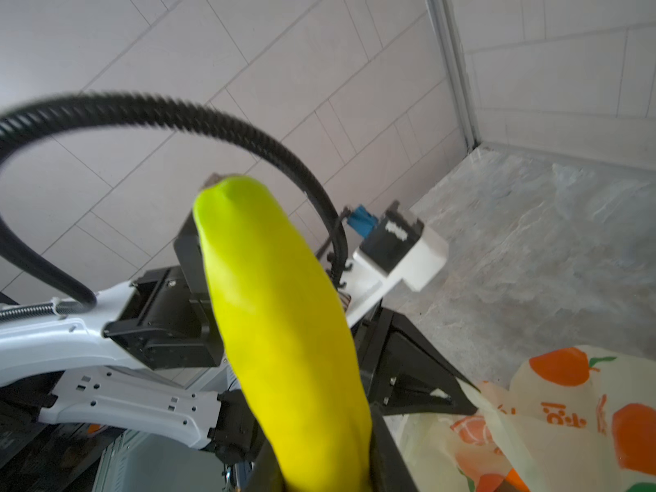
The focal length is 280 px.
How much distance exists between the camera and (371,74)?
0.618m

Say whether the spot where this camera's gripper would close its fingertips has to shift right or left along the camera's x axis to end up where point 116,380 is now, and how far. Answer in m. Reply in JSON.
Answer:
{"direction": "left", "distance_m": 0.271}

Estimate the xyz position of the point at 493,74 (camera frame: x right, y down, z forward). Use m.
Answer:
(0.339, -0.326, 0.573)

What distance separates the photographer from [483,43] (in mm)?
551

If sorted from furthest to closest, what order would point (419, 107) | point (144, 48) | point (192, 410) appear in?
point (419, 107)
point (144, 48)
point (192, 410)

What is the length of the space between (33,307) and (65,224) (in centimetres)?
39.5

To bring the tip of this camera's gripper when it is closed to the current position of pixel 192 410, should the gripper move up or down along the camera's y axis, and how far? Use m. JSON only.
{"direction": "down", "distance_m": 0.169}

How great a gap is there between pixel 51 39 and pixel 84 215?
261mm

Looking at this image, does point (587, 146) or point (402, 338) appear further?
point (587, 146)

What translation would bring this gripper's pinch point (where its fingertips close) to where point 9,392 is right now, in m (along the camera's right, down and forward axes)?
(-0.315, 0.080, 0.179)

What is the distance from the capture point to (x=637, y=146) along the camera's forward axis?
0.420 metres

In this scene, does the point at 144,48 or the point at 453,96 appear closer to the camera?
the point at 144,48

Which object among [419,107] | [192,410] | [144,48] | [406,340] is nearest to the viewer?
[406,340]

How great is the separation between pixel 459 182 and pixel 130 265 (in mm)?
779

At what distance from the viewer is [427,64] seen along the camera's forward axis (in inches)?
25.44

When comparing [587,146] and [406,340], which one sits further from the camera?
[587,146]

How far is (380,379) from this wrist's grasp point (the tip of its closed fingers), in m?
0.134

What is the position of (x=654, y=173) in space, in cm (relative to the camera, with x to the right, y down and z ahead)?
(50.1, -10.4, 41.5)

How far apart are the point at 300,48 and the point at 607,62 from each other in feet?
1.623

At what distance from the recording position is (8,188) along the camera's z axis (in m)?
0.489

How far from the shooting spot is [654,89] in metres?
0.374

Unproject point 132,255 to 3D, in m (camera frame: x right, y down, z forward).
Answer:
(-0.414, 0.021, 0.597)

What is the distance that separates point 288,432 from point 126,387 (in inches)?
15.99

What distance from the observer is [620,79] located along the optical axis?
40.0 cm

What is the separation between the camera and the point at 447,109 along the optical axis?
70.6 centimetres

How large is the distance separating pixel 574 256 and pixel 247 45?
0.653 metres

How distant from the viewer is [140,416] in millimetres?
351
